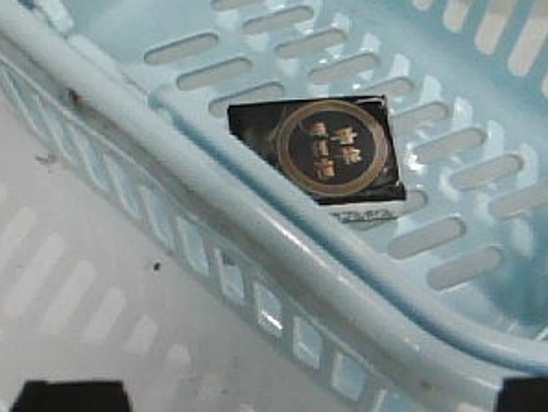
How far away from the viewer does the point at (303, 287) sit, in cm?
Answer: Roughly 20.6 cm
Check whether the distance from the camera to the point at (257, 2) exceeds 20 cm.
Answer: Yes
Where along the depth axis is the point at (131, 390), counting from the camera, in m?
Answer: Roughly 0.380 m
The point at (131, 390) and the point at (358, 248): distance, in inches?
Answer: Roughly 8.0 in
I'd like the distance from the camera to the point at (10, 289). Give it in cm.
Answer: Roughly 39.7 cm
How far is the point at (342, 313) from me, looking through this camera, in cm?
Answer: Roughly 20.1 cm
